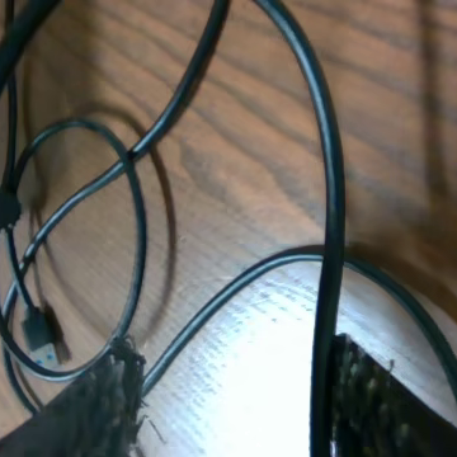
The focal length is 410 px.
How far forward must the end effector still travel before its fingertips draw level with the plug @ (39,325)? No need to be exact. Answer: 10 cm
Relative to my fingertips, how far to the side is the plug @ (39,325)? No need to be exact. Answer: 10 cm left
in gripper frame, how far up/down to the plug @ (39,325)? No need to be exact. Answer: 7 cm down
